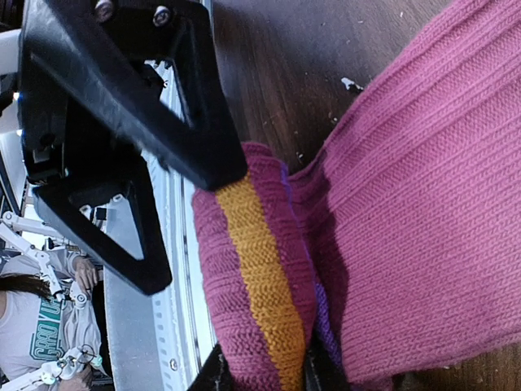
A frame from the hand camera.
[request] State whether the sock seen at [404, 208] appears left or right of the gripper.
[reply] right
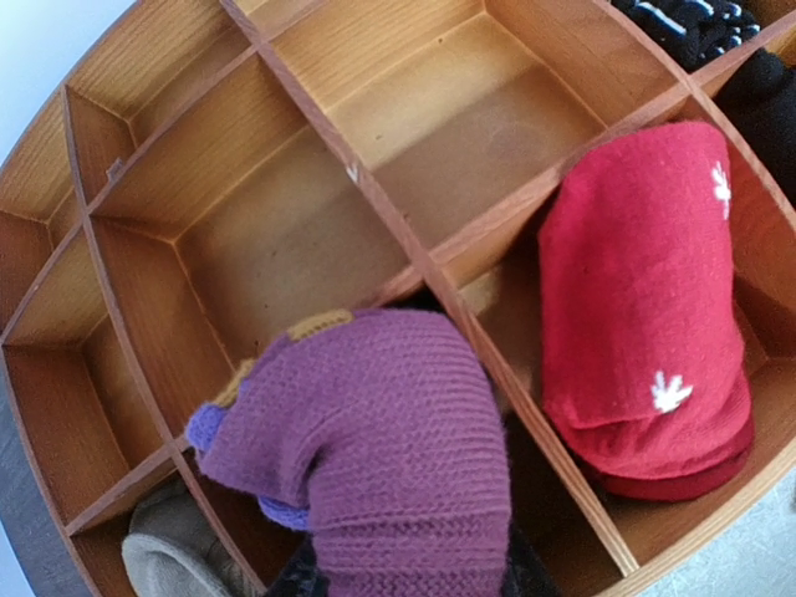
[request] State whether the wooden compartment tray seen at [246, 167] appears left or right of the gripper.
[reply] left
